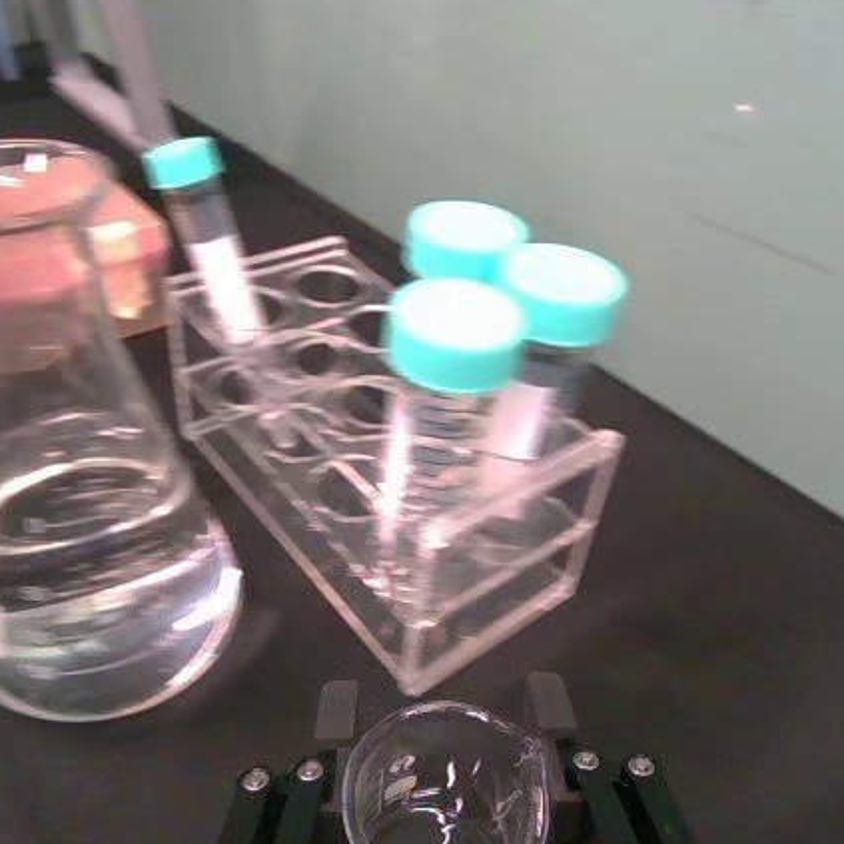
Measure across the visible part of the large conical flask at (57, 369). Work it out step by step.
Actual size ~ 15.7 cm
Edge pixels: (19, 139), (115, 714)
Size in pixels = sqrt((115 - 19)**2 + (714 - 139)**2) = 583 px
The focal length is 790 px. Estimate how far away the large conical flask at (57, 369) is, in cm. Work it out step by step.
Depth = focal length * actual size / size in pixels = 790 * 15.7 / 583 = 21.3 cm
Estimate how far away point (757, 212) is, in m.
0.596
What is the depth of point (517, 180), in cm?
75.9
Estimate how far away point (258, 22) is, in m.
0.964
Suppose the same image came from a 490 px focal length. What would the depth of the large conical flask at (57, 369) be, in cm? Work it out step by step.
Depth = focal length * actual size / size in pixels = 490 * 15.7 / 583 = 13.2 cm
